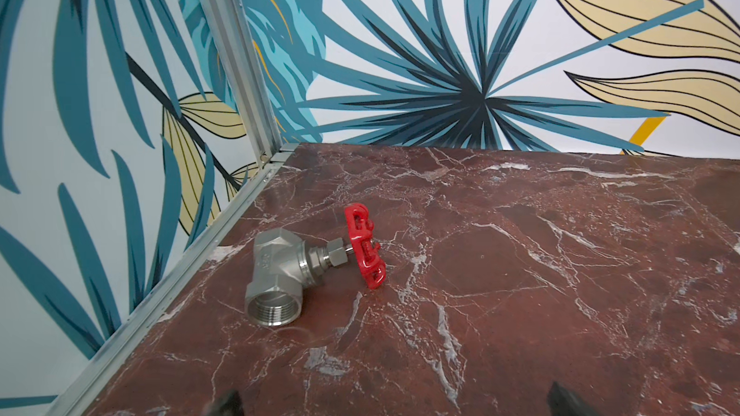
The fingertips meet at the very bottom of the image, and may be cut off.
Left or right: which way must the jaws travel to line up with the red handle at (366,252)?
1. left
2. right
1

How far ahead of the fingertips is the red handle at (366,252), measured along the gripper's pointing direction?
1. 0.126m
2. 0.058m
1

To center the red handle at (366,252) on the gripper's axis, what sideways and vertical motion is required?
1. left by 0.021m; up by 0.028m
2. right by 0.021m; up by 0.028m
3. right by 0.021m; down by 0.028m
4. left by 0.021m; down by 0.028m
4

